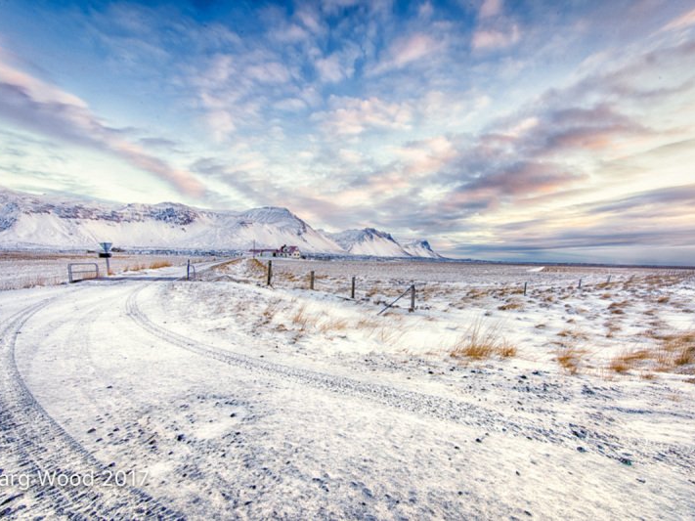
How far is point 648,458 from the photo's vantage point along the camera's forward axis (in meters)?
2.64

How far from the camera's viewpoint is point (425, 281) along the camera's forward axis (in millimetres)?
34319

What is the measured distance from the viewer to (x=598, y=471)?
2.44 metres

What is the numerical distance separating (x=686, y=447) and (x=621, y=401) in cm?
118

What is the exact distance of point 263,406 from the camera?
135 inches

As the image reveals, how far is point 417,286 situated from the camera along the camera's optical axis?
2598 cm

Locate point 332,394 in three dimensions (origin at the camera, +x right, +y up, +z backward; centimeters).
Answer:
(-19, -174, -389)

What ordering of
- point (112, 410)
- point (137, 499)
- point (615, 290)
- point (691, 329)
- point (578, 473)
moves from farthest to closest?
point (615, 290)
point (691, 329)
point (112, 410)
point (578, 473)
point (137, 499)

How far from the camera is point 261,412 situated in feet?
10.7

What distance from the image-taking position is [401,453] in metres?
2.59

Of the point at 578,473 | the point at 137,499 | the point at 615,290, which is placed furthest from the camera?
the point at 615,290

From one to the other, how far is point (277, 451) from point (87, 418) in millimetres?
2043

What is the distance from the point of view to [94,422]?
9.62 feet

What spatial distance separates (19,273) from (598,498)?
3702cm

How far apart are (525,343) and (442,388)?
16.4 feet

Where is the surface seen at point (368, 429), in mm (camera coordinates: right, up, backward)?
(201, -1681, -2989)

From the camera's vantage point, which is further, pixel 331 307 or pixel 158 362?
pixel 331 307

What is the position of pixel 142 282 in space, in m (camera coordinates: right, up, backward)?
(-12.70, -1.40, -18.68)

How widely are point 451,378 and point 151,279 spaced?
21759 mm

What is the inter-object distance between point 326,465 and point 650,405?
4.20 metres

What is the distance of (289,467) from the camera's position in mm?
2341
